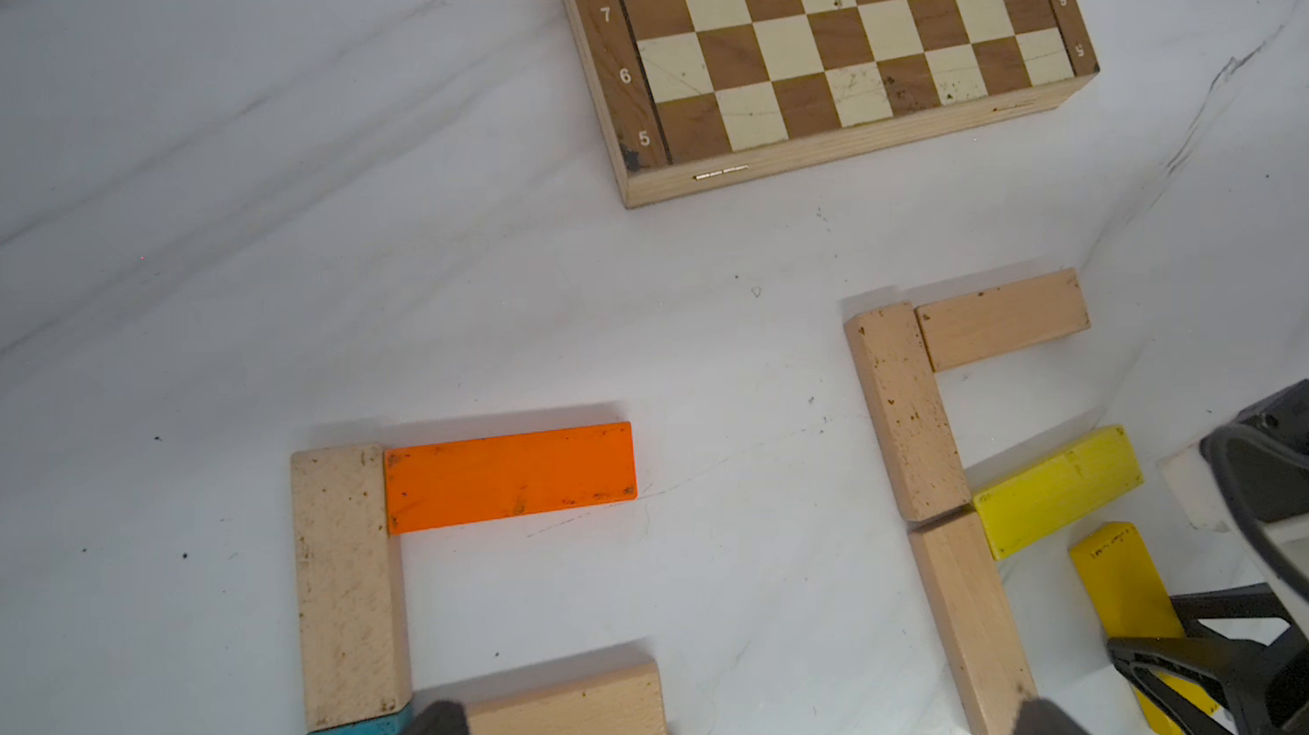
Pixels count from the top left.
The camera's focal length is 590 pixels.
<question>Quick one: is the pale bar under 0.7 inches wide? True or false?</question>
<answer>False</answer>
<question>Along the viewing direction, how far away is the pale bar? (Unit: inches) Tell me briefly.</question>
<answer>10.9 inches.</answer>
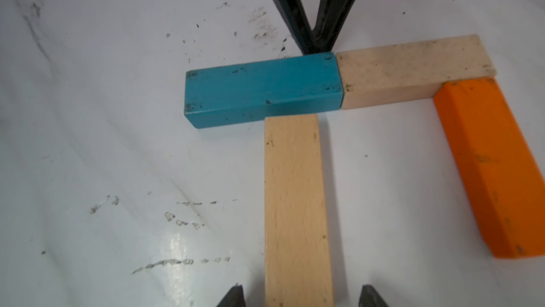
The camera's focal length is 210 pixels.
<question>Along the viewing direction, how far away is the orange bar at (499, 167)? (Unit: inches) Tell me briefly.</question>
<answer>4.2 inches.</answer>
